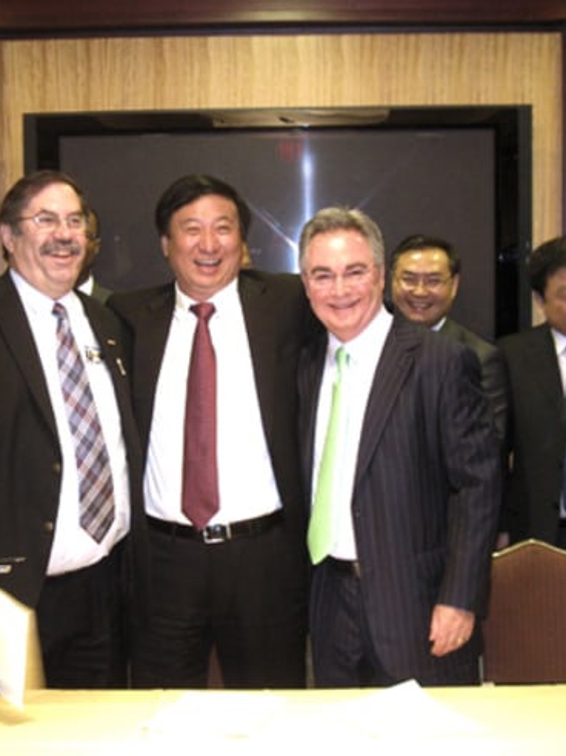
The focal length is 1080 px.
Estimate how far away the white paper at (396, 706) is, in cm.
173.1
